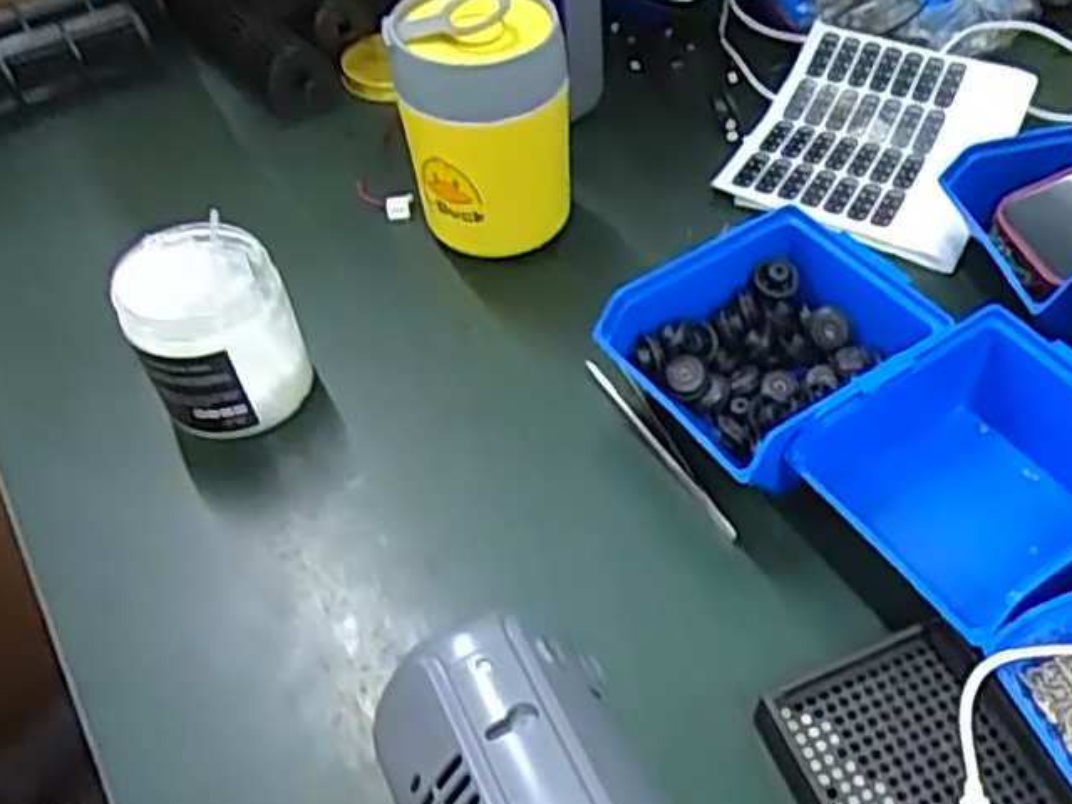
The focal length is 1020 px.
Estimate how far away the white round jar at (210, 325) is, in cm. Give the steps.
Edge pixels: (168, 228), (255, 436)
Actual span ≈ 11.3 cm
Span in pixels = √((255 − 168)² + (436 − 228)²) = 225 px
Distance = focal length × actual span / span in pixels = 1020 × 11.3 / 225 = 51.2 cm
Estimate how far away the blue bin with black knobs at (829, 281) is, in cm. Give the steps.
Edge pixels: (692, 439), (877, 254)
Actual span ≈ 13.0 cm
Span in pixels = √((877 − 692)² + (439 − 254)²) = 262 px
Distance = focal length × actual span / span in pixels = 1020 × 13.0 / 262 = 50.6 cm
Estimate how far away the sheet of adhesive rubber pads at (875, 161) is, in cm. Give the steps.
Edge pixels: (719, 170), (963, 253)
Actual span ≈ 16.7 cm
Span in pixels = √((963 − 719)² + (253 − 170)²) = 258 px
Distance = focal length × actual span / span in pixels = 1020 × 16.7 / 258 = 66.0 cm
